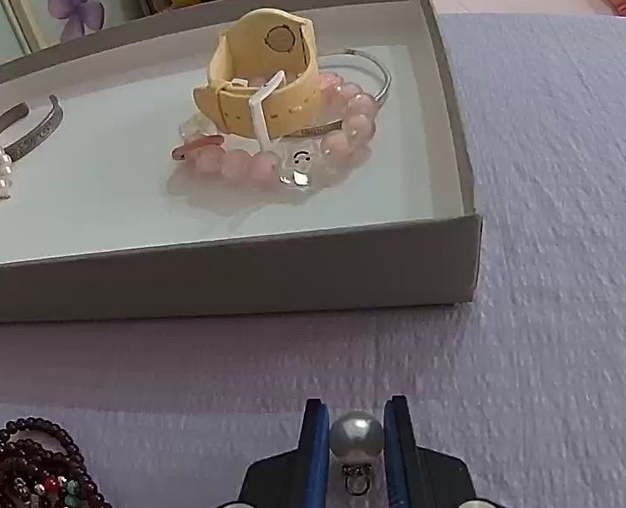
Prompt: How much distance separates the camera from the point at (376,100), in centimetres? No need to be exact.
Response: 21

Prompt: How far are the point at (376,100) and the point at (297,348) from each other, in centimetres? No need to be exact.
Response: 11

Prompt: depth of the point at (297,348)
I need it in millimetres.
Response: 153

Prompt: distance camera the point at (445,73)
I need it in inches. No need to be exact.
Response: 7

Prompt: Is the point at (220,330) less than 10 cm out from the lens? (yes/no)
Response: no

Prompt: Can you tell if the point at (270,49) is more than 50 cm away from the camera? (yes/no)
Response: no

